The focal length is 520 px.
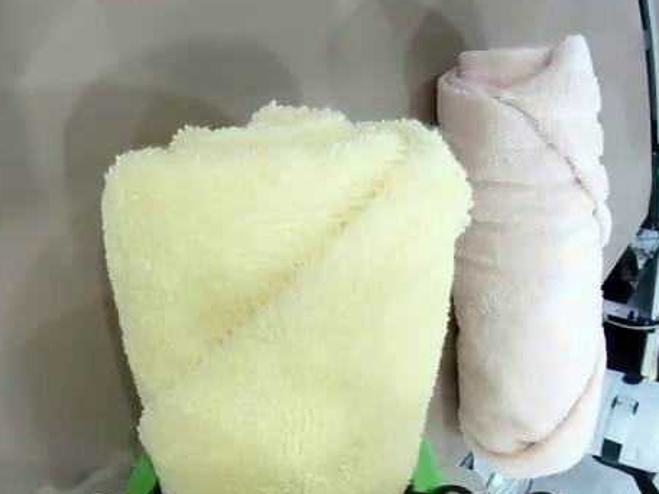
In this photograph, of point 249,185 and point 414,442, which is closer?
point 249,185

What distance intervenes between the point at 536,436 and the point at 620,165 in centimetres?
35.9

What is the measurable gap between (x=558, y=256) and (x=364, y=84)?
3.89 inches

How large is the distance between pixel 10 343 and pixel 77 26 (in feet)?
0.26

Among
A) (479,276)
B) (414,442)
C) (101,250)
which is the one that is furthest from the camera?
(479,276)

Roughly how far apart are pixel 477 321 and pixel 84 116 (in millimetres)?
175

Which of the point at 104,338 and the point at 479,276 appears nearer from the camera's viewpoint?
the point at 104,338

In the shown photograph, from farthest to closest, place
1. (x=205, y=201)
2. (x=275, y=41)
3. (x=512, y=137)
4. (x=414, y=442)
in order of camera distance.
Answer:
1. (x=512, y=137)
2. (x=275, y=41)
3. (x=414, y=442)
4. (x=205, y=201)

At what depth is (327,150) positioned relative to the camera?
0.09m

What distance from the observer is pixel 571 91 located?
0.18 m

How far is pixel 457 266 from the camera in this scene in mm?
226

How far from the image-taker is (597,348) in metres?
0.23

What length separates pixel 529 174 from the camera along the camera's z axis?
0.598 feet

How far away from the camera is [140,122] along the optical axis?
0.419 ft

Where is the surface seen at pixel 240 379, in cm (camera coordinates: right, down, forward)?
(-1.5, 2.3, 8.7)

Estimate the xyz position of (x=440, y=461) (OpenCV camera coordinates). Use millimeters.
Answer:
(62, 115, 263)

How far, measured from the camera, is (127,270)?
86mm

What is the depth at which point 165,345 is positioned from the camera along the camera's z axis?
3.47 inches

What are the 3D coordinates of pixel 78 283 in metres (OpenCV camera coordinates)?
(-0.062, 0.009, 0.120)

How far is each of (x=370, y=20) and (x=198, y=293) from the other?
14.3 cm

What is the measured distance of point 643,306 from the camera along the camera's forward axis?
5.128 ft

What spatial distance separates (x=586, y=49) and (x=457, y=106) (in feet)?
0.20

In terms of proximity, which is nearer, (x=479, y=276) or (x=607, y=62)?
(x=479, y=276)
